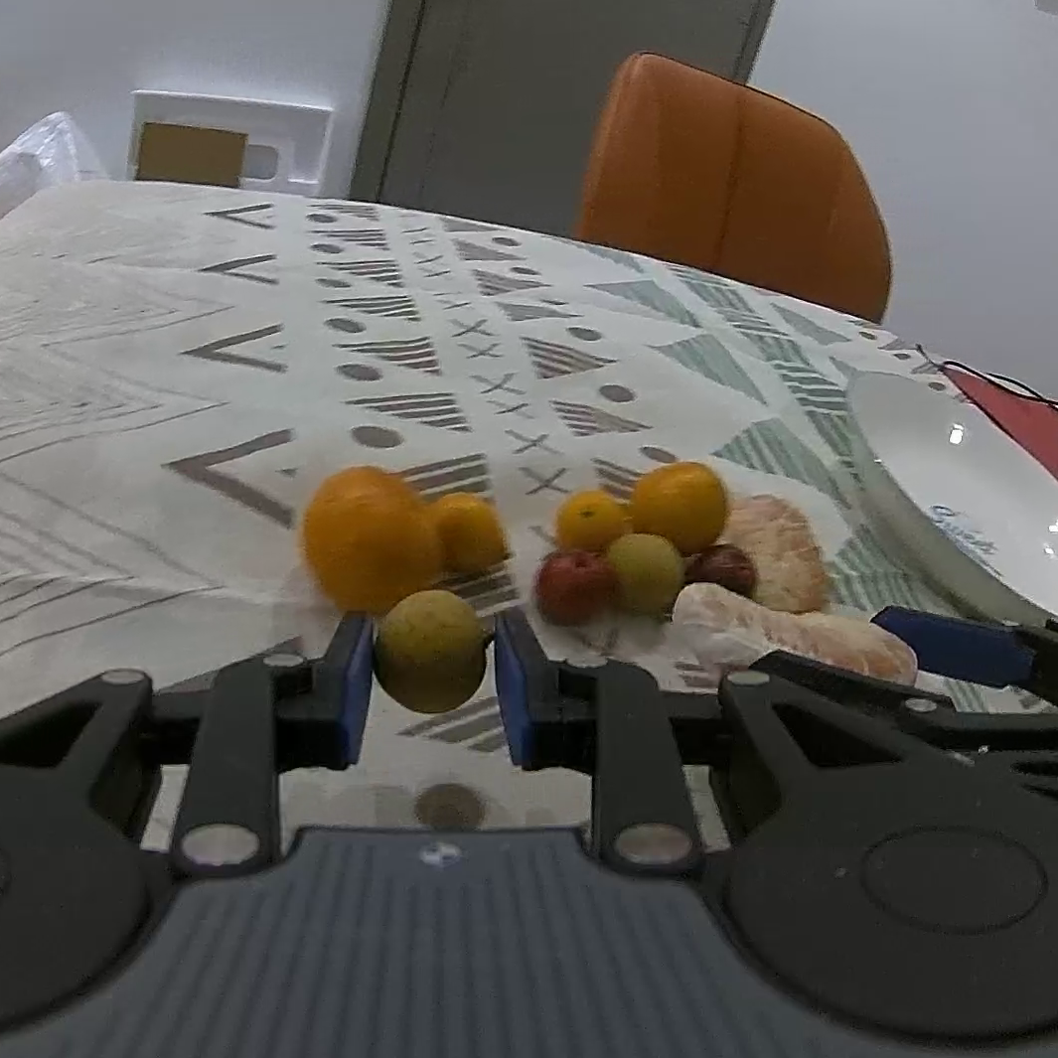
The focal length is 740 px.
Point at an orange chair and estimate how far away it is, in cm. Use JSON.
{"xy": [735, 179], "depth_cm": 78.9}
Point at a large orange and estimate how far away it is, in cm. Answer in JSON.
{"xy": [365, 536], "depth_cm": 19.7}
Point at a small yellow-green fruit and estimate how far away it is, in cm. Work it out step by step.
Location: (432, 653)
Edges: (432, 590), (432, 714)
Span in the image = 714 - 590 = 124 px
True span ~ 2.4 cm
Distance = focal length * true span / span in the image = 740 * 2.4 / 124 = 14.3 cm
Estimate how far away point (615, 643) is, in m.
0.226
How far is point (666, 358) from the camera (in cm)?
38.4
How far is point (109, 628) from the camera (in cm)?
18.3
